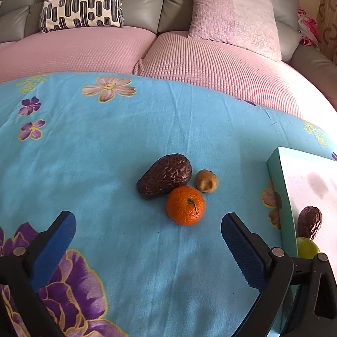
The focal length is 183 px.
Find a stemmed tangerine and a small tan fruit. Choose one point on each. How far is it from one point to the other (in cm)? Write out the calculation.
Stemmed tangerine: pixel (185, 205), depth ≈ 14.9 cm
Small tan fruit: pixel (207, 180), depth ≈ 17.6 cm
Gap across the image ≈ 3.3 cm
Depth gap = 17.6 - 14.9 = 2.7 cm
Distance = √(gap across the image² + depth gap²) = √(3.3² + 2.7²) = 4.3 cm
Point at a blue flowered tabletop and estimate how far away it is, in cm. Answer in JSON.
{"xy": [84, 158], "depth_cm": 19.7}
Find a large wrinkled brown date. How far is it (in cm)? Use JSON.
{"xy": [164, 175], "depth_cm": 16.8}
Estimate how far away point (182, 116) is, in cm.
25.0
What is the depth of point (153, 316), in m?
0.11
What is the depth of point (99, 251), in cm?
14.0
